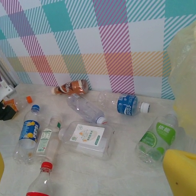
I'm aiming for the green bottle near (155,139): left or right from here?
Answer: Right.
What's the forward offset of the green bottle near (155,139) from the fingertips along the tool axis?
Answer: Approx. 8.9 inches.
